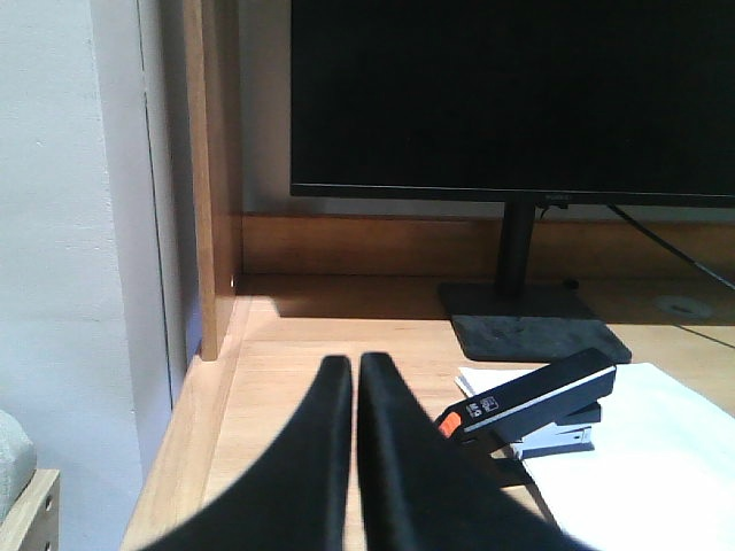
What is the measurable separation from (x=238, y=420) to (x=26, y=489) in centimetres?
20.4

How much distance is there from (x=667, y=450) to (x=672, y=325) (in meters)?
0.238

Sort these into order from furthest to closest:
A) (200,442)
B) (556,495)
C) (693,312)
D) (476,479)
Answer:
1. (693,312)
2. (200,442)
3. (556,495)
4. (476,479)

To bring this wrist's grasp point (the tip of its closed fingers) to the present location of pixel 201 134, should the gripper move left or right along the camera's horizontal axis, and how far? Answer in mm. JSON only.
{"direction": "left", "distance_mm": 127}

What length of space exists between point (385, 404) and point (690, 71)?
0.579 metres

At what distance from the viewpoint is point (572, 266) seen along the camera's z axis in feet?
2.524

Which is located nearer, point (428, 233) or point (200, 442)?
point (200, 442)

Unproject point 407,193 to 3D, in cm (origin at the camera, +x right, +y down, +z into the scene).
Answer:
(5.4, -5.8, 56.6)

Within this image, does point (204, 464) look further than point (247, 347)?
No

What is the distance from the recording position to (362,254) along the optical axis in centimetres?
75.3

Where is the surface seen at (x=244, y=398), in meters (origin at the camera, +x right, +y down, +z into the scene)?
(-0.091, 0.124, 0.479)

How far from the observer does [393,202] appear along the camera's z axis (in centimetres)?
74.0

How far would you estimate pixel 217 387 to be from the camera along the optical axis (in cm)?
49.2

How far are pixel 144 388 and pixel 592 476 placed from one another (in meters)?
0.425

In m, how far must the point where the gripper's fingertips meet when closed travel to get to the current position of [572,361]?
0.341

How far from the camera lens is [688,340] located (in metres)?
0.592

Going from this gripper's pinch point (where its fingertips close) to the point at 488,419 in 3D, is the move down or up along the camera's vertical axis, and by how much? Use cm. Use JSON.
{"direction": "down", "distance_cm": 8.6}

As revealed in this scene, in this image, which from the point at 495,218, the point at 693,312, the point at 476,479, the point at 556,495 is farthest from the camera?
the point at 495,218

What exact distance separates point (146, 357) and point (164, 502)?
23.4cm

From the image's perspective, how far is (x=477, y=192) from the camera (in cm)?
56.8

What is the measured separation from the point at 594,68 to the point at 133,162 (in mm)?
436

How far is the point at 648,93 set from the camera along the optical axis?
1.784ft

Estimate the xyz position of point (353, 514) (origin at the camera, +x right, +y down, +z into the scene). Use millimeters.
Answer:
(0, 170, 367)

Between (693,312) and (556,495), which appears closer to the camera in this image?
(556,495)

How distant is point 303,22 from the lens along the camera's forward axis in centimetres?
50.7

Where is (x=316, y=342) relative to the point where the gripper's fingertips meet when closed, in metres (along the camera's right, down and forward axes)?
(-0.037, 0.062, 0.448)

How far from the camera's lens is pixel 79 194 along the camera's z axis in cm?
48.7
